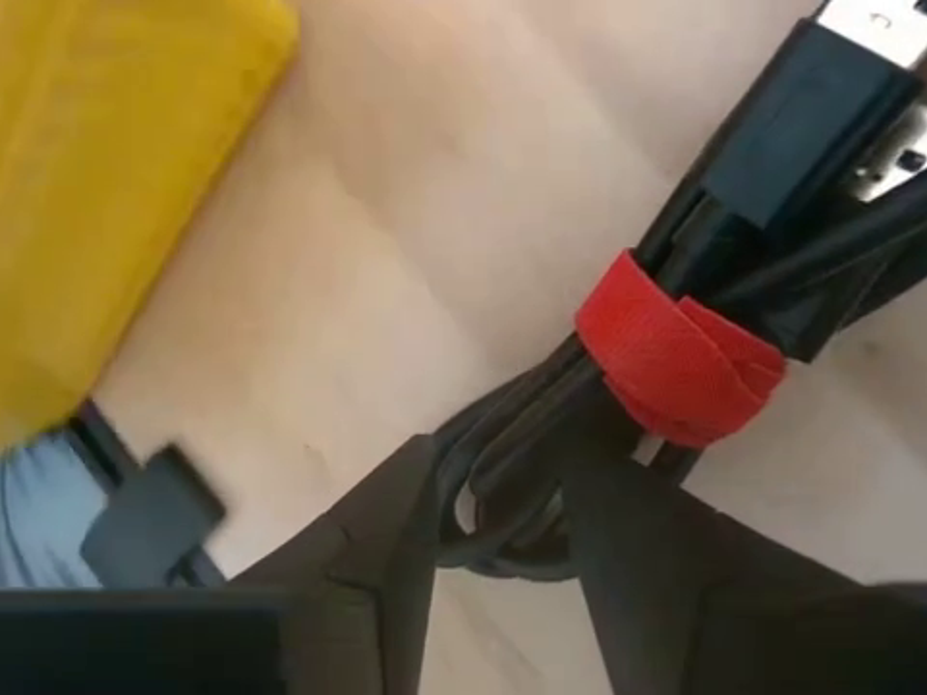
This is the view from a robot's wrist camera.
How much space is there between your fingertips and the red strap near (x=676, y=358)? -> 3.8 centimetres
